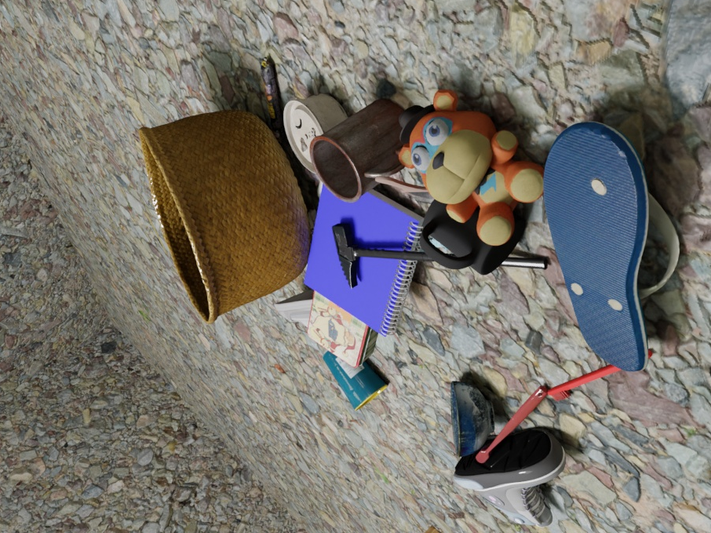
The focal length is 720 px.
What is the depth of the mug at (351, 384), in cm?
138.5
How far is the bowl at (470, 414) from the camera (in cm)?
110.1
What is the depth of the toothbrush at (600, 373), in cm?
86.7
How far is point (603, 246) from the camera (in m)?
0.666
